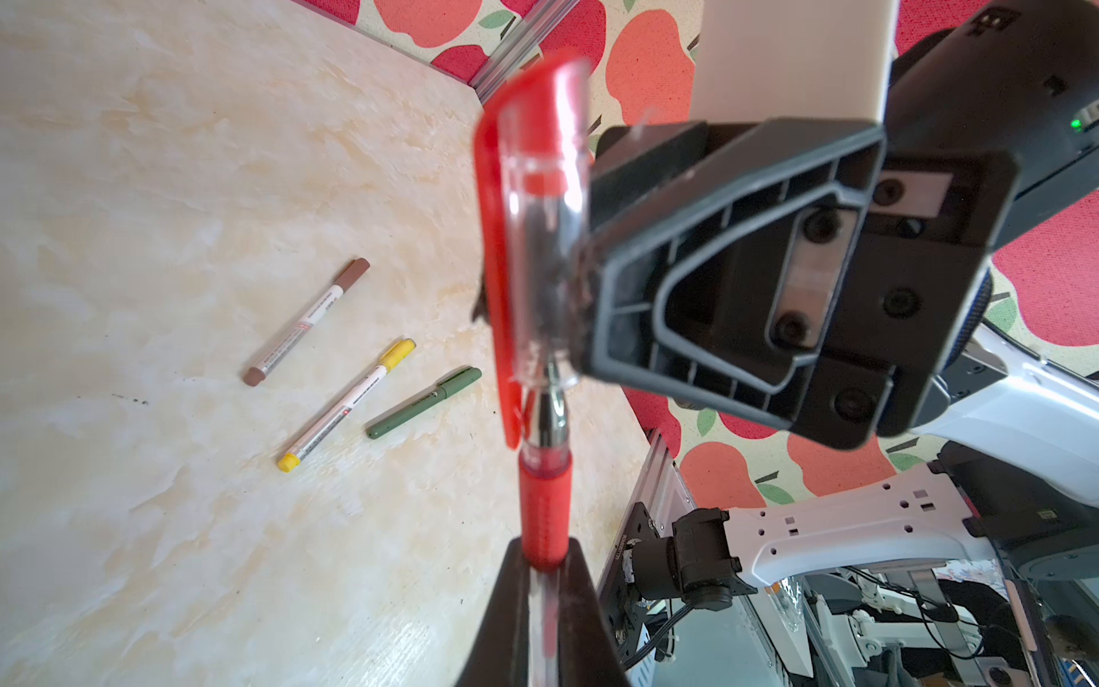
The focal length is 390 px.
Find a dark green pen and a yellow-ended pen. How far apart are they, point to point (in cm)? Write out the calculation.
Dark green pen: pixel (467, 375), depth ≈ 39.8 cm
Yellow-ended pen: pixel (315, 435), depth ≈ 26.5 cm
Difference in the image plane ≈ 8.3 cm
Depth difference = 39.8 − 26.5 = 13.3 cm
Straight-line distance = √(difference in the image plane² + depth difference²) = √(8.3² + 13.3²) = 15.7 cm
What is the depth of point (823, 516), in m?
0.366
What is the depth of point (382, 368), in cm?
32.5
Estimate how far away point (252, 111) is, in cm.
33.3
